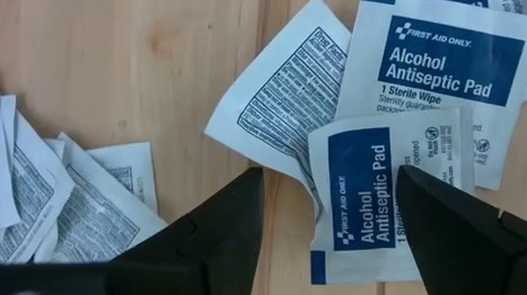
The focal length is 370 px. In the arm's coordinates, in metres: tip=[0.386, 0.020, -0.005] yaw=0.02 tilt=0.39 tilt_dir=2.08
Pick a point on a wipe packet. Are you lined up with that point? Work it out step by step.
Wipe packet: at (360, 146)
Where the gripper would land: (340, 187)
Offset right in the image ≈ 0.006 m
Offset up in the image ≈ 0.012 m
Image right, in the arm's axes = (cos(yaw), sin(yaw)) = (cos(0.02), sin(0.02)) = (1.000, 0.020)
Image up, in the arm's axes = (-sin(yaw), cos(yaw)) = (-0.020, 1.000)
Move = offset right × image right + offset up × image up = 0.006 × (1.000, 0.020) + 0.012 × (-0.020, 1.000) = (0.006, 0.012) m
Target = tip + move = (0.386, 0.020) + (0.006, 0.012) = (0.392, 0.032) m
Length of the move = √(0.006² + 0.012²) = 0.013 m
Lined up (within 0.02 m)? 0.013 < 0.02, so yes
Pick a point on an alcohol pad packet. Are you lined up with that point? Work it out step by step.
Alcohol pad packet: at (440, 54)
Where the gripper would land: (340, 187)
Offset right in the image ≈ 0.028 m
Offset up in the image ≈ 0.038 m
Image right, in the arm's axes = (cos(yaw), sin(yaw)) = (cos(0.02), sin(0.02)) = (1.000, 0.020)
Image up, in the arm's axes = (-sin(yaw), cos(yaw)) = (-0.020, 1.000)
Move = offset right × image right + offset up × image up = 0.028 × (1.000, 0.020) + 0.038 × (-0.020, 1.000) = (0.027, 0.039) m
Target = tip + move = (0.386, 0.020) + (0.027, 0.039) = (0.413, 0.059) m
Length of the move = √(0.027² + 0.039²) = 0.047 m
Lined up (within 0.02 m)? 0.047 ≥ 0.02, so no
